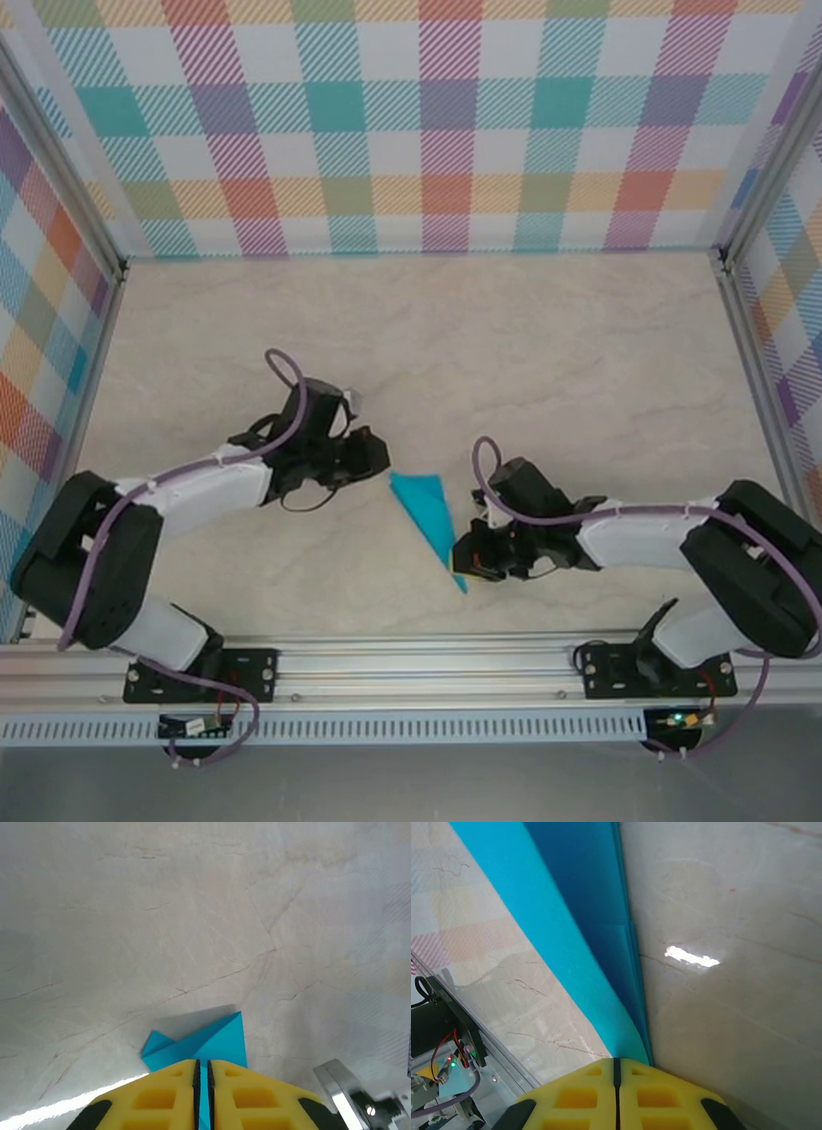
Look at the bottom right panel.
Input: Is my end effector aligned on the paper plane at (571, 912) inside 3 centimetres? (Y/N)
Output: N
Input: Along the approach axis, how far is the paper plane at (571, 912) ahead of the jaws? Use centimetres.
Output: Looks like 1.0 centimetres.
